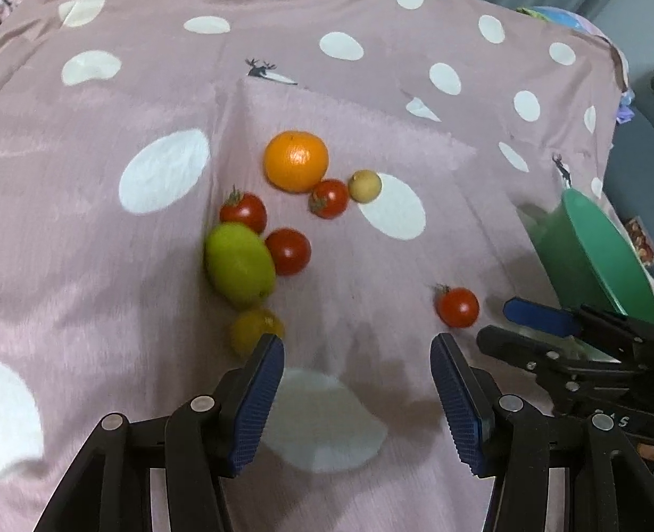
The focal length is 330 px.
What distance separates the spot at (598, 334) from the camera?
Roughly 16.5 cm.
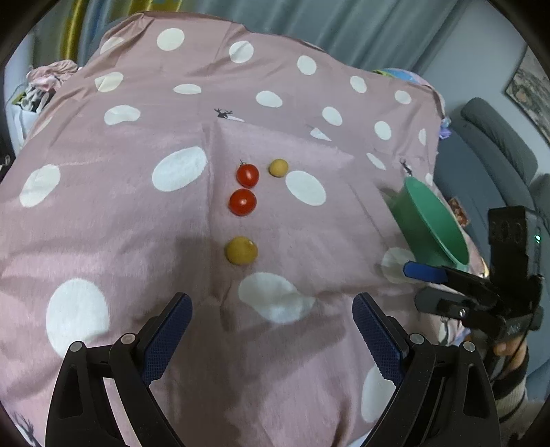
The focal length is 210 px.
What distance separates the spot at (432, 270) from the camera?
Roughly 18.7 cm.
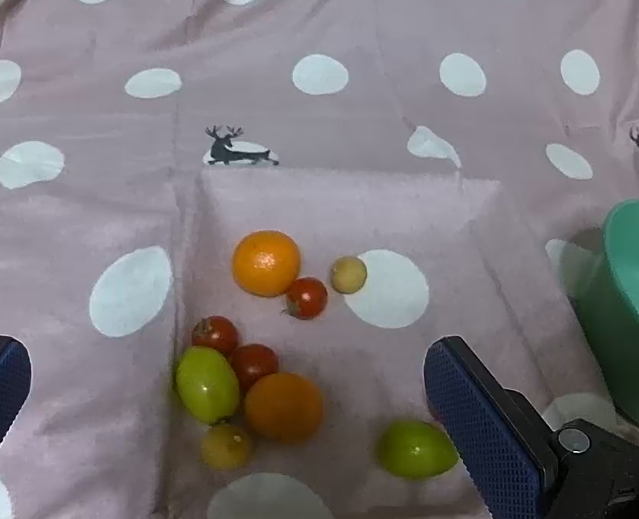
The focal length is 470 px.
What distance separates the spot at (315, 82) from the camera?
Roughly 53.8 cm.
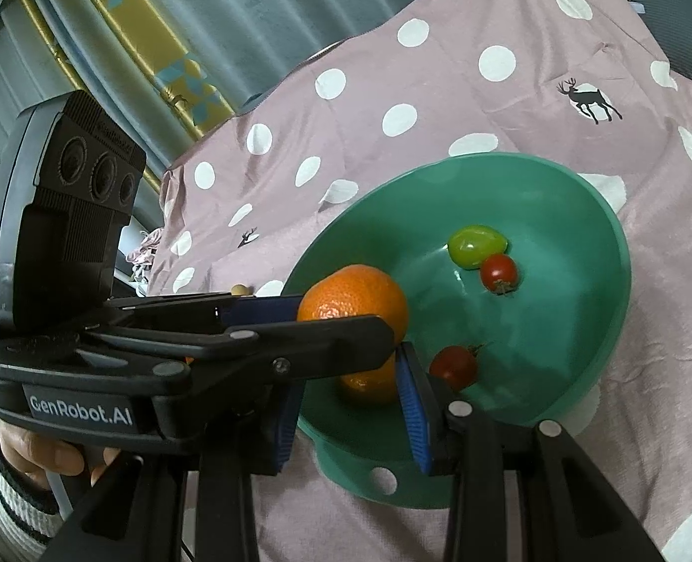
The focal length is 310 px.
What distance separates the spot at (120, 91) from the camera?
Roughly 76.1 cm.
